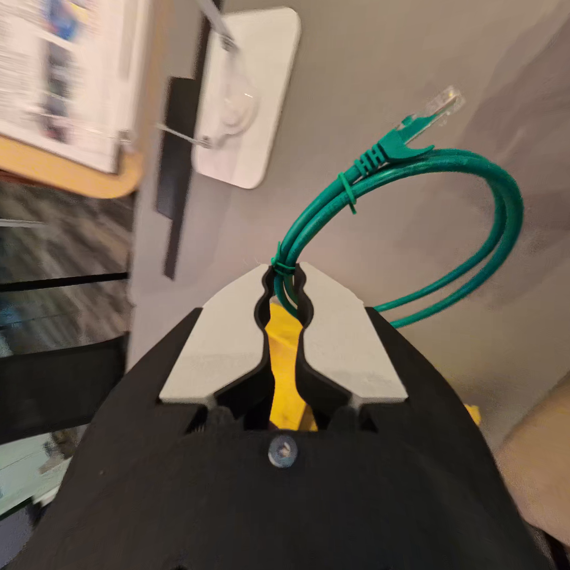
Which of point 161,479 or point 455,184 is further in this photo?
point 455,184

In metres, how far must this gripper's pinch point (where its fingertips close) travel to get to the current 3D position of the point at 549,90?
0.28

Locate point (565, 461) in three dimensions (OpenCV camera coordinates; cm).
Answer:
(27.4, 17.2, 23.4)

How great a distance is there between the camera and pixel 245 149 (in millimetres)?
377

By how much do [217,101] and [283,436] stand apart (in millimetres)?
489

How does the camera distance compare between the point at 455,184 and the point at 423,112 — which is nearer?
the point at 423,112

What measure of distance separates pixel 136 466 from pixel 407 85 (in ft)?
1.18

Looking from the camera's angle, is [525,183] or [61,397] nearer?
[525,183]

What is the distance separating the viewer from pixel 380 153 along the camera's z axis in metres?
0.10

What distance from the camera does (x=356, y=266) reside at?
0.31 m

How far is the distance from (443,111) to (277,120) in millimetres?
308

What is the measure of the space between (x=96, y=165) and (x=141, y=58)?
0.381ft

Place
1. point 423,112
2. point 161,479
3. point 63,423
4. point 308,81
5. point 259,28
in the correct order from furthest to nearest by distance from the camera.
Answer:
point 63,423 > point 259,28 > point 308,81 > point 423,112 > point 161,479

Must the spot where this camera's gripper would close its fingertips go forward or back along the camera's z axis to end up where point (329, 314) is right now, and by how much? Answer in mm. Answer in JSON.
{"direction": "back", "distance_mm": 53}

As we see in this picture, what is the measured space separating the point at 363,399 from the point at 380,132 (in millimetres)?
308

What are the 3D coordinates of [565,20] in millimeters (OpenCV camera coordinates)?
(225, -212, 192)

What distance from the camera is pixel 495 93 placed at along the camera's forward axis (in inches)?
8.63

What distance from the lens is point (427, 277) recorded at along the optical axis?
0.27 m

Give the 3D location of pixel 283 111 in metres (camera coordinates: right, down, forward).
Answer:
(-0.002, -0.245, 0.337)

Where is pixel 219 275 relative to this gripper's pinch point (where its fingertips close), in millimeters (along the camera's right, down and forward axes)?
(-124, -8, 310)

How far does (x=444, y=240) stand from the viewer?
0.26m

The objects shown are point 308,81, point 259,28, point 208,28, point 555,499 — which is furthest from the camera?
point 208,28

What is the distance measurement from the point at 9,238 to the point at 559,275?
6.32 metres

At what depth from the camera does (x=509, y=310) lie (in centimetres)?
23.5

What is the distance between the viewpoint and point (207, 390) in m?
0.06

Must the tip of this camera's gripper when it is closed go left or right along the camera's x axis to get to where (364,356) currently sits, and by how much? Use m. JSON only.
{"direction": "right", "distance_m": 0.024}

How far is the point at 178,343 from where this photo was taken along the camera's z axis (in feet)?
0.26
